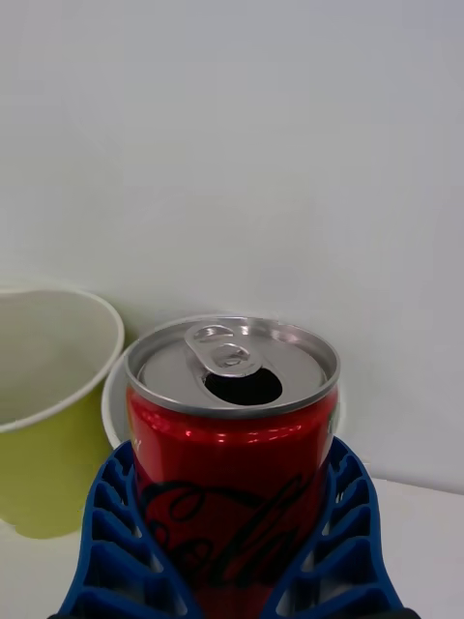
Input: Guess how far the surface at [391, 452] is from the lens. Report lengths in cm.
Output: 48.2cm
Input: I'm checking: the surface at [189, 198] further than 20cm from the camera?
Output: Yes
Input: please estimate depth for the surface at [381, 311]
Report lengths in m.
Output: 0.364m
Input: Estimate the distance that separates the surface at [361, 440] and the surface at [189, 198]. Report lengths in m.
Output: 0.363m
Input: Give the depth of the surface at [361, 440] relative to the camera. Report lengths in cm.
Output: 48.3cm
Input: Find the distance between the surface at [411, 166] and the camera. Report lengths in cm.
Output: 29.3cm
